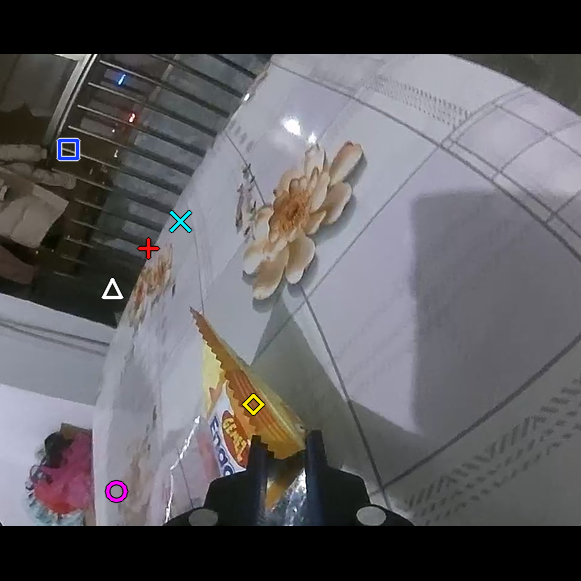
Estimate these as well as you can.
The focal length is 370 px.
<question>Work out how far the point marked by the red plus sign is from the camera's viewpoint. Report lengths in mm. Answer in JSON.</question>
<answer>{"value_mm": 2662}</answer>
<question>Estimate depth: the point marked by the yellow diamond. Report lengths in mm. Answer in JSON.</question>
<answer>{"value_mm": 131}</answer>
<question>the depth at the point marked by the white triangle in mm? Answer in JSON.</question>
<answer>{"value_mm": 2476}</answer>
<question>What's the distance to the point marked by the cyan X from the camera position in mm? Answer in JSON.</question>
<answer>{"value_mm": 436}</answer>
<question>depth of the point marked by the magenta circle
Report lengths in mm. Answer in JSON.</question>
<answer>{"value_mm": 375}</answer>
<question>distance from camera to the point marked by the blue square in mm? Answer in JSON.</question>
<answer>{"value_mm": 2004}</answer>
